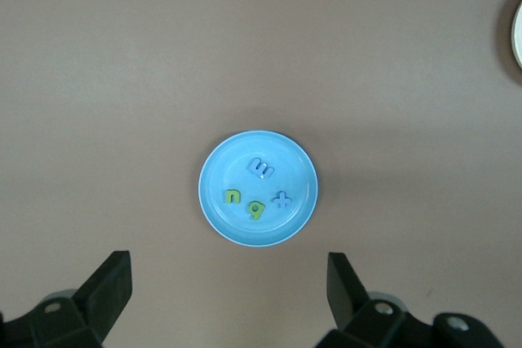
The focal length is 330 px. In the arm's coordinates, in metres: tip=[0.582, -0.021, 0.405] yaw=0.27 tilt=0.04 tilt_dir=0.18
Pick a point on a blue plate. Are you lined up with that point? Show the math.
Blue plate: at (257, 191)
Where the gripper would land: (235, 160)
Gap right in the image: about 0.037 m
Gap up in the image: about -0.055 m
Image right, in the arm's axes = (cos(yaw), sin(yaw)) = (cos(0.27), sin(0.27)) = (0.964, 0.267)
Image up, in the arm's axes = (-sin(yaw), cos(yaw)) = (-0.267, 0.964)
Move = gap right * image right + gap up * image up = 0.037 * (0.964, 0.267) + (-0.055) * (-0.267, 0.964) = (0.050, -0.043) m
Target = tip + move = (0.582, -0.021) + (0.050, -0.043) = (0.632, -0.064) m
Length of the move = sqrt(0.050^2 + (-0.043)^2) = 0.066 m
Lined up (within 0.02 m)? 0.066 >= 0.02, so no
